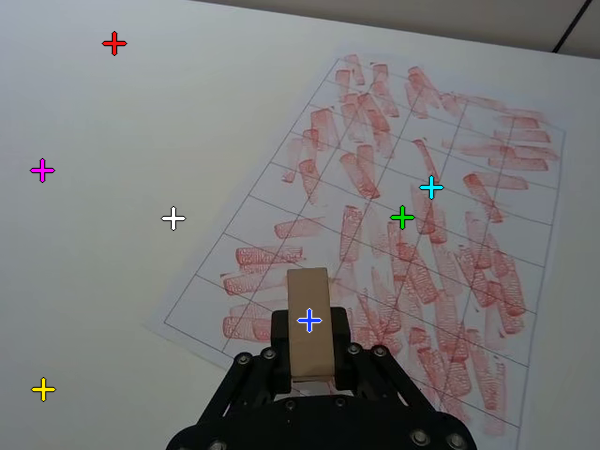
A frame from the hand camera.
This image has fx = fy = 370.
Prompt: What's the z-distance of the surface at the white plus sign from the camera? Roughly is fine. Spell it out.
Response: two hundred thirty-eight millimetres

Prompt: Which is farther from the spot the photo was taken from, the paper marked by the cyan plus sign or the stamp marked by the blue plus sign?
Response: the paper

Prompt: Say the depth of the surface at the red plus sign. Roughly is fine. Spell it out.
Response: three hundred twenty-five millimetres

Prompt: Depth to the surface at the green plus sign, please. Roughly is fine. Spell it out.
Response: two hundred forty-two millimetres

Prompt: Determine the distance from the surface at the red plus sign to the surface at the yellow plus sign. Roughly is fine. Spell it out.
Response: two hundred eighty-three millimetres

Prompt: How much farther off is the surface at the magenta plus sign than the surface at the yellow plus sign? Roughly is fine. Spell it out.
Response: sixty-seven millimetres

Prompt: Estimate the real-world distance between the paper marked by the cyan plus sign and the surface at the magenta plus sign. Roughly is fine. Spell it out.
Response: two hundred seventy millimetres

